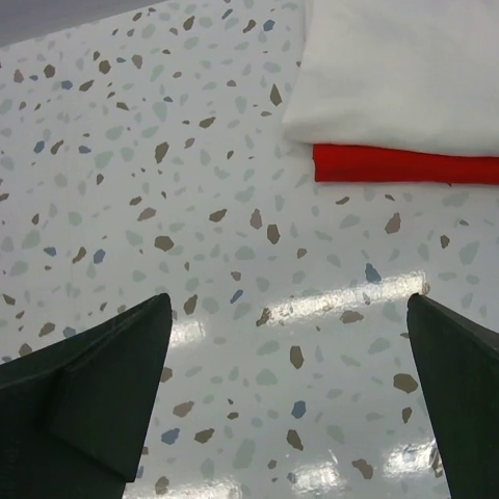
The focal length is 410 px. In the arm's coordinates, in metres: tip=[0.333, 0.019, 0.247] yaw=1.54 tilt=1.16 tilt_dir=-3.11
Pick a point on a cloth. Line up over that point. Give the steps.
Cloth: at (457, 77)
Spot straight below the gripper: (329, 346)
Offset right in the image ≈ 0.122 m
Offset up in the image ≈ 0.222 m
Image right, in the arm's axes = (cos(yaw), sin(yaw)) = (cos(1.54), sin(1.54)) = (0.031, 1.000)
Image up, in the arm's axes = (-sin(yaw), cos(yaw)) = (-1.000, 0.031)
Move = offset right * image right + offset up * image up = 0.122 * (0.031, 1.000) + 0.222 * (-1.000, 0.031) = (-0.218, 0.129) m
Goal = tip + move = (0.333, 0.019) + (-0.218, 0.129) = (0.115, 0.148) m
Distance to move = sqrt((-0.218)^2 + 0.129^2) = 0.253 m
Lined up already (within 0.02 m)? 0.253 >= 0.02, so no
